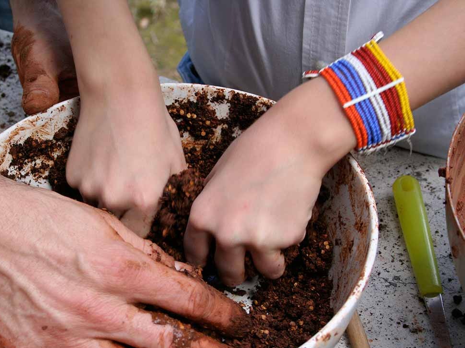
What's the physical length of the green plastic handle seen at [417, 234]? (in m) 0.09 m
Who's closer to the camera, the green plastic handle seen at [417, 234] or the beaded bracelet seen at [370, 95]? the beaded bracelet
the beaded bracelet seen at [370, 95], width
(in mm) 39 mm
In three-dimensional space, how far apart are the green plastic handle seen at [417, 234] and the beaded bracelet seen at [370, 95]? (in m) 0.15 m
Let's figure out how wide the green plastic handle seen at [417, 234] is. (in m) 0.02 m
